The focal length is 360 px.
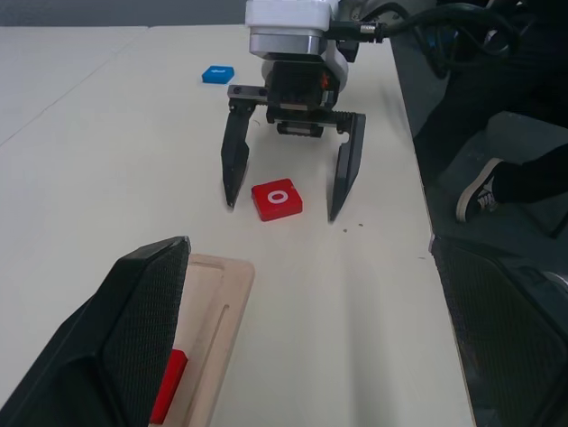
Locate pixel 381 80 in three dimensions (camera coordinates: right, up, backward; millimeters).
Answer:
(110, 149, -398)

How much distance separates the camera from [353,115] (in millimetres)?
249

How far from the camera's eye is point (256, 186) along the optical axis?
25.9 cm

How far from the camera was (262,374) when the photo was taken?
170mm

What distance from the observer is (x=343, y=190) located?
0.240m

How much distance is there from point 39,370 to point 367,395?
14.4 centimetres

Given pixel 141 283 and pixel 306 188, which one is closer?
pixel 141 283

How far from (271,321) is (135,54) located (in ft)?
1.505

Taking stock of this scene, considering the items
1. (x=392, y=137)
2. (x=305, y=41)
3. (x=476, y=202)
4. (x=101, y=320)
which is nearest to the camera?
(x=101, y=320)

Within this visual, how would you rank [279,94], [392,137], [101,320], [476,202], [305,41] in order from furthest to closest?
[476,202] > [392,137] > [279,94] > [305,41] > [101,320]

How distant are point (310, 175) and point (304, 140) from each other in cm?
5.0

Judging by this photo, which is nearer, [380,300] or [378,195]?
[380,300]

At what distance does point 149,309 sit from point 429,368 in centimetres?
14.8

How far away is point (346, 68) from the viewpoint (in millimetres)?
246

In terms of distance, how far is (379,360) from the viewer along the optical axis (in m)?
0.174

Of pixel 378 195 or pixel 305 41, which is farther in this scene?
pixel 378 195

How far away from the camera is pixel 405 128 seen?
0.326m

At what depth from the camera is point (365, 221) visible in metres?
0.241

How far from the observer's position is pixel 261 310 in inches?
7.66

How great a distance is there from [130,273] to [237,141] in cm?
19.1

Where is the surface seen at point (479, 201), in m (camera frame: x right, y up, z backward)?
(0.706, 0.043, -1.279)

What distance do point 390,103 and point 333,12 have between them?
199 mm

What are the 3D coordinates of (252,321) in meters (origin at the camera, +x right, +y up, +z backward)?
(-0.017, -0.058, -0.189)
